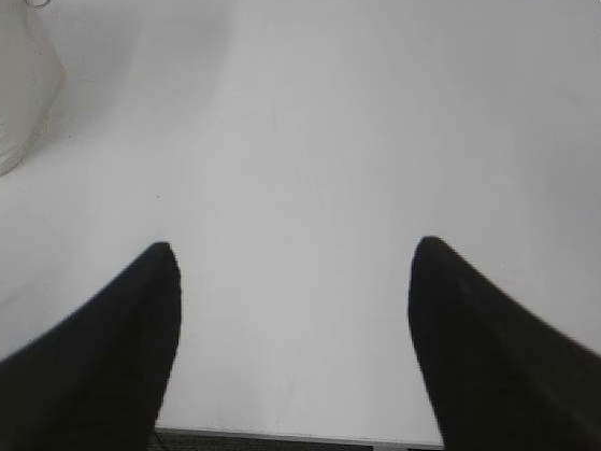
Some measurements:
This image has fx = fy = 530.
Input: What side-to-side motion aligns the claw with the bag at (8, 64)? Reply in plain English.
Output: Close to 19.9 cm to the left.
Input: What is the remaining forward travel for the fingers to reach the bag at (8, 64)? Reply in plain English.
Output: The bag at (8, 64): 27.9 cm.
